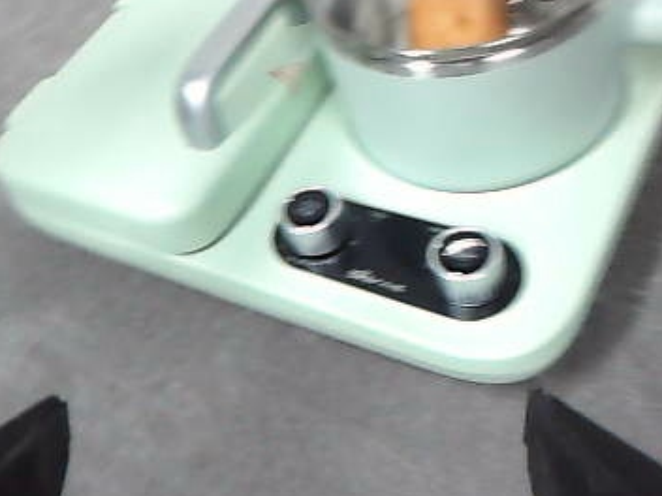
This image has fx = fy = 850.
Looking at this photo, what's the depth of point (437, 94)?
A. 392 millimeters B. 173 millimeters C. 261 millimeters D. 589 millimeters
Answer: A
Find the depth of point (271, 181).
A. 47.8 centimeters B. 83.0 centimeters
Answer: A
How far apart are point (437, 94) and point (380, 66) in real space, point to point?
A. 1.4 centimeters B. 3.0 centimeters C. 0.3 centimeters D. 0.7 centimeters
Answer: B
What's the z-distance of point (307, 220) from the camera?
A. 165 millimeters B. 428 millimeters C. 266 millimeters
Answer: B
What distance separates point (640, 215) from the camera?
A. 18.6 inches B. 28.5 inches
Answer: A
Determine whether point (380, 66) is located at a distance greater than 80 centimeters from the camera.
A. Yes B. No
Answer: B
